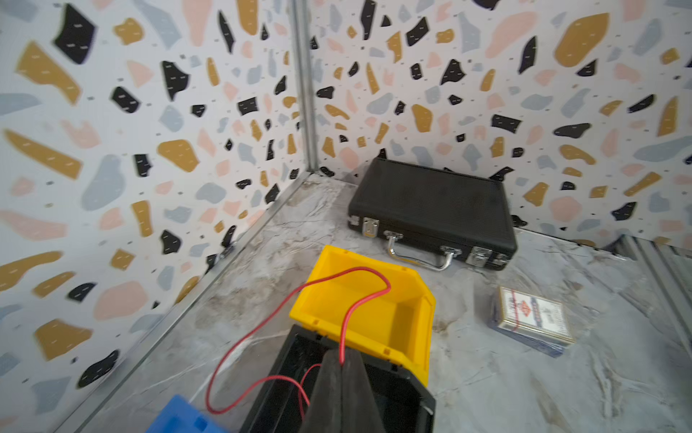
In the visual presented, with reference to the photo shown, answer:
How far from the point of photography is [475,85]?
0.458 m

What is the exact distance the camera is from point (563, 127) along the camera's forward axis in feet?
1.446

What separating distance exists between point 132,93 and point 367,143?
0.457m

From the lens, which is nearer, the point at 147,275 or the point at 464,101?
the point at 147,275

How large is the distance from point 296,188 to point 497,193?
449 millimetres

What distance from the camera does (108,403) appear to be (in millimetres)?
299

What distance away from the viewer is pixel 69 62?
0.229 meters

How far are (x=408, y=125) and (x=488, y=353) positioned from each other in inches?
17.23

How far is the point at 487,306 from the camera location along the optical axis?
1.290 ft

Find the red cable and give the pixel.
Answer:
(344,326)

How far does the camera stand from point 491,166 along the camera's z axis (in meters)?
0.530

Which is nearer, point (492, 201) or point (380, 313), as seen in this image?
point (380, 313)

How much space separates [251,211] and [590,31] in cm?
63.9

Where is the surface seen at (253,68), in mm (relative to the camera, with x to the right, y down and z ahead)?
(-158, -261, 431)

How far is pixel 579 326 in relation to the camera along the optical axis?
37.3cm

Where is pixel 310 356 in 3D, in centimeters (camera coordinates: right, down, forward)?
(-3.9, 15.3, 30.0)

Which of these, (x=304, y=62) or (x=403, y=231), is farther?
(x=304, y=62)

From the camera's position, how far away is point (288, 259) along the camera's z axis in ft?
1.494
